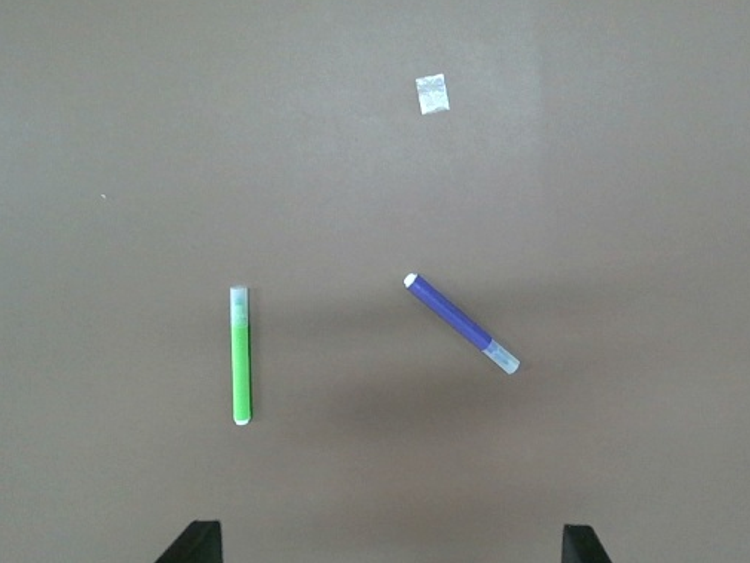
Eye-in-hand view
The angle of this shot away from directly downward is 11°.
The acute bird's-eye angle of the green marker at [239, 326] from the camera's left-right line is 87°.
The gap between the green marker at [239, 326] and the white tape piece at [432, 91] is 220 mm.
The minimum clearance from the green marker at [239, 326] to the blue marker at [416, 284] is 144 mm.
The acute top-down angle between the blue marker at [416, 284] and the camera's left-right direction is 40°.
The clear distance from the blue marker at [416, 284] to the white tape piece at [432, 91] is 138 mm.
